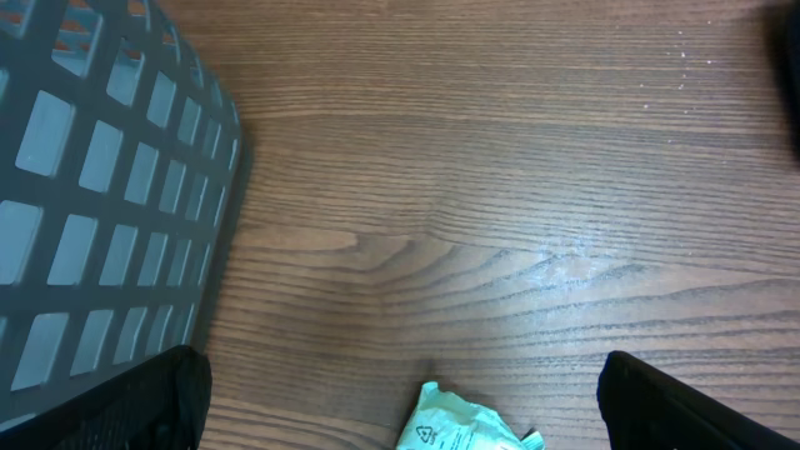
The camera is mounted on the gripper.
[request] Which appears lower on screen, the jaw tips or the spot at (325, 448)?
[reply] The spot at (325, 448)
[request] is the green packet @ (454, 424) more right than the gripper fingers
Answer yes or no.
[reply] Yes
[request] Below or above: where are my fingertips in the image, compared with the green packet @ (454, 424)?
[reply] Above
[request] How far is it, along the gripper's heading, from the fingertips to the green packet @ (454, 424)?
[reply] Around 3.5 inches
